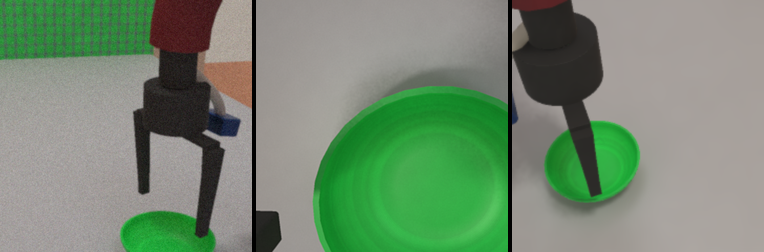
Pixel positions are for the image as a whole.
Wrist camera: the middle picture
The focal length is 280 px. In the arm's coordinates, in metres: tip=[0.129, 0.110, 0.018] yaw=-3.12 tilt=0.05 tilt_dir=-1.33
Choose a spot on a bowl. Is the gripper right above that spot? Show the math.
Bowl: at (439, 181)
Going straight down, the gripper lands at: (423, 173)
Error right in the picture ≈ 0.010 m
Error up in the picture ≈ -0.004 m
Picture right, in the arm's axes = (cos(yaw), sin(yaw)) = (cos(-3.12), sin(-3.12)) = (-1.000, -0.022)
Picture up, in the arm's axes = (-sin(yaw), cos(yaw)) = (0.022, -1.000)
Move = error right * picture right + error up * picture up = 0.010 * (-1.000, -0.022) + (-0.004) * (0.022, -1.000) = (-0.010, 0.004) m
Target = tip + move = (0.129, 0.110) + (-0.010, 0.004) = (0.119, 0.114) m
Length of the move = sqrt((-0.010)^2 + 0.004^2) = 0.011 m
Lined up (within 0.02 m)? 0.011 < 0.02, so yes
